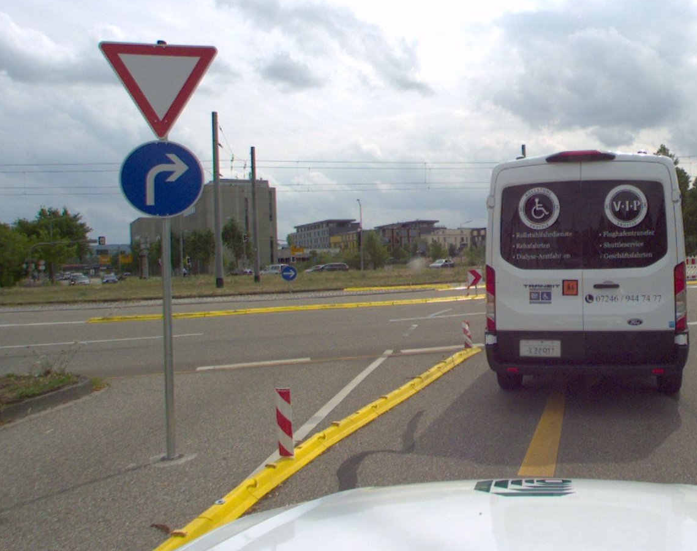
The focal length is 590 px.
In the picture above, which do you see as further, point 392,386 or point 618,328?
point 392,386

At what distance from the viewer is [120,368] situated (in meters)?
10.2

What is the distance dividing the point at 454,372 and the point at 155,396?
11.4ft

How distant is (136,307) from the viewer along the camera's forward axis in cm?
2222

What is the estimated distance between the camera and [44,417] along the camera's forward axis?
23.5 feet

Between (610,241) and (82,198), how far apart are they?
4256 millimetres

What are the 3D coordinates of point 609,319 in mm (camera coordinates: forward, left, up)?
(5007, -2361, -411)

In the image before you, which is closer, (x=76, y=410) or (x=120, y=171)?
(x=120, y=171)

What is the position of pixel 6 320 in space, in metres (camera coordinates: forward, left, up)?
(20.71, 9.30, -1.22)

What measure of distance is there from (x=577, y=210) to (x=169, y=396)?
5.14 m

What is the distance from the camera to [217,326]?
15.1 m

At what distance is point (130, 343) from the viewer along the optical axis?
13.0 metres

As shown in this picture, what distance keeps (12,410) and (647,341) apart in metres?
6.28

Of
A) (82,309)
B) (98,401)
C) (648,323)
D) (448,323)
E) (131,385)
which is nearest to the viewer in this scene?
(648,323)

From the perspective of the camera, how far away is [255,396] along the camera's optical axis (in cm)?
717

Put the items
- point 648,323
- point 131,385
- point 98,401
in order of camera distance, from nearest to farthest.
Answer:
point 648,323 → point 98,401 → point 131,385

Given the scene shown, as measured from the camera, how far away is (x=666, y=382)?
5.02m

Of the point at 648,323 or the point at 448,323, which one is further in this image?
the point at 448,323

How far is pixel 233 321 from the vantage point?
15900mm

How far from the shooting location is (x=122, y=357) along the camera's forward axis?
37.4ft

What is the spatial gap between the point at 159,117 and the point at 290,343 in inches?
258

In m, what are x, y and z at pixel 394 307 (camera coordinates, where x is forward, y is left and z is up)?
(16.90, -1.42, -0.90)

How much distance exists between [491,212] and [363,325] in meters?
8.00
